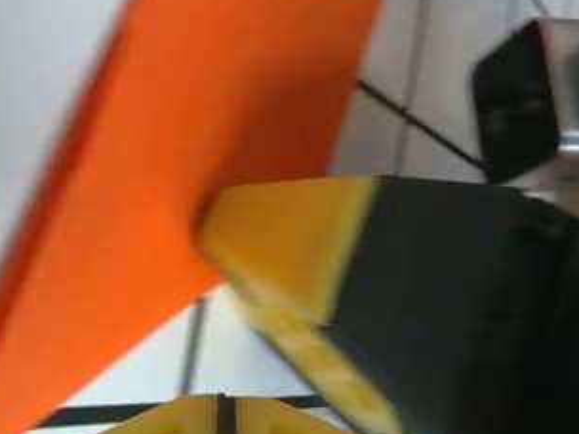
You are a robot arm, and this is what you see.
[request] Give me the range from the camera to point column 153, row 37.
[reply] 158 mm
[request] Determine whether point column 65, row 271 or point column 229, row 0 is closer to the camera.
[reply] Point column 65, row 271
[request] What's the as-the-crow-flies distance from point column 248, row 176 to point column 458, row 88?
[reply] 152 mm
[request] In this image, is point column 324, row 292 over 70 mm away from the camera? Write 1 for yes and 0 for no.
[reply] 1
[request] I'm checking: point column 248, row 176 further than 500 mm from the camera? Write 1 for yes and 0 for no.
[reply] 0
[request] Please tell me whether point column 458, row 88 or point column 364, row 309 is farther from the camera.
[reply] Point column 458, row 88
